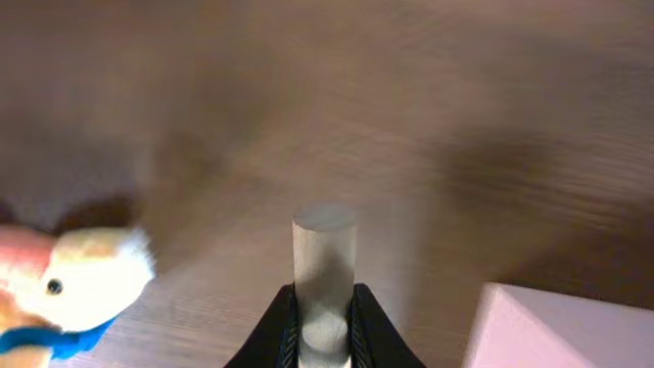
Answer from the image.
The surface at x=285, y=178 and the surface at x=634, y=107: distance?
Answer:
They're about 23.1 cm apart.
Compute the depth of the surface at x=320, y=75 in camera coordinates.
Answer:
Close to 20.7 cm.
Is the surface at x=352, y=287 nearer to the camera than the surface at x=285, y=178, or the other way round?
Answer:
The surface at x=352, y=287, it seems.
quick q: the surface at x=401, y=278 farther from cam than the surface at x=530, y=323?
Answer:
Yes.
